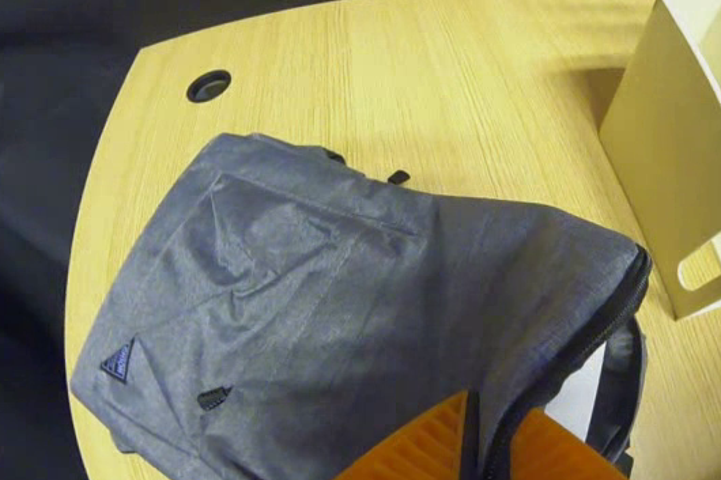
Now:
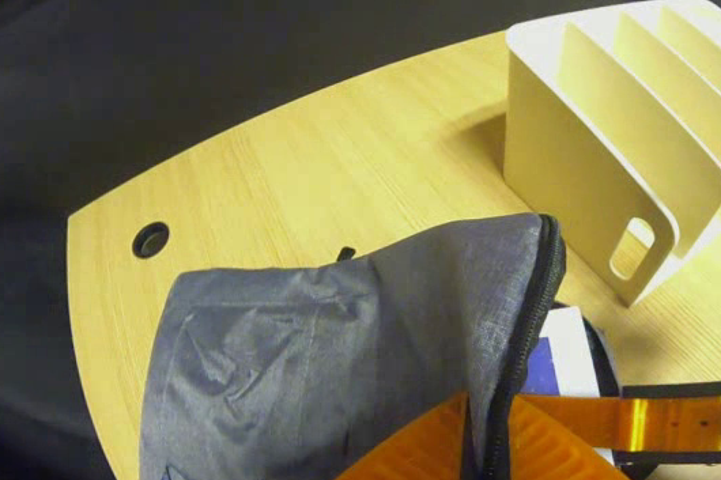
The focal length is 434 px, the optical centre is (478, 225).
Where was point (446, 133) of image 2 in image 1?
[554, 68]
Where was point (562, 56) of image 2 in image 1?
[712, 30]
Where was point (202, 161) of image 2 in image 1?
[288, 27]
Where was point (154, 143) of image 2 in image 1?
out of view
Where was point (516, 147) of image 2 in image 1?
[624, 106]
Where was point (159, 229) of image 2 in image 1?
[222, 77]
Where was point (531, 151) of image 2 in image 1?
[640, 116]
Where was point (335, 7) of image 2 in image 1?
out of view
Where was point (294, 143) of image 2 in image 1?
[391, 33]
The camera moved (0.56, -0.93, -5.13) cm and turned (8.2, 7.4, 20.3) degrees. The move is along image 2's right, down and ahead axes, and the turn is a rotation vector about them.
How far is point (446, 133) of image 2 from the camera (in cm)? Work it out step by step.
Match in image 1: (554, 68)
Lens distortion: too large to triangulate
Depth by eye ≈ 52.8 cm
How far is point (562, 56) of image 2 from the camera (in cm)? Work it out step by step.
Match in image 1: (712, 30)
Lens distortion: too large to triangulate
Depth by eye ≈ 41.2 cm
